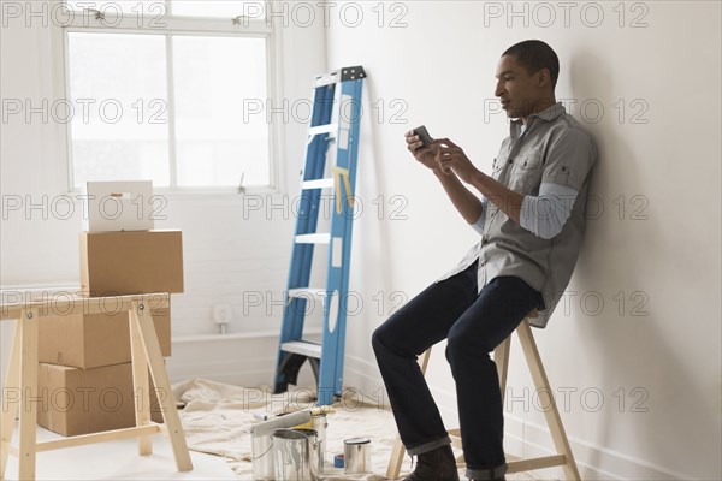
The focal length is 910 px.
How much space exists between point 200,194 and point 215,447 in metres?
1.71

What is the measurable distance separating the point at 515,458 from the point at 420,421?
54 cm

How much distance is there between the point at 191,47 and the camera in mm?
4914

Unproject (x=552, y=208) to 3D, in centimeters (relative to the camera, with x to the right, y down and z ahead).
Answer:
(54, -9, 254)

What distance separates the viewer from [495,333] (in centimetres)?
253

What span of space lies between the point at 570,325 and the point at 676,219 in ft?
2.02

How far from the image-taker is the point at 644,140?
2.50 meters

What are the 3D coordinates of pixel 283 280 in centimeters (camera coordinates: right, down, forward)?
(-43, 22, 505)

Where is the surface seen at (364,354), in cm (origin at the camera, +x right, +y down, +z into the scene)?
(2, 57, 457)

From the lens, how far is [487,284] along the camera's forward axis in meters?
2.67

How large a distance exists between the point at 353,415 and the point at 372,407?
194mm

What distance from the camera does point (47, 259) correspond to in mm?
4582

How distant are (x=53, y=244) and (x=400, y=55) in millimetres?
1995

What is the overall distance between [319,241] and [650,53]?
232 cm

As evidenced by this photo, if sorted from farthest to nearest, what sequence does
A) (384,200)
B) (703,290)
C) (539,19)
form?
(384,200) > (539,19) > (703,290)

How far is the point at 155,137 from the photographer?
191 inches

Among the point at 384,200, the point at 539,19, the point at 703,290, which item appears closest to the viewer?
the point at 703,290

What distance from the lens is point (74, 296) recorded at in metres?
3.30

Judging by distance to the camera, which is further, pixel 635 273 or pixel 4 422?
pixel 4 422

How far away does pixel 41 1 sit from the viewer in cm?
460

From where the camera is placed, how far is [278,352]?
15.5ft

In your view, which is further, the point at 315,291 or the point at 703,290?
the point at 315,291

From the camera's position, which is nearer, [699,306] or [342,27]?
[699,306]
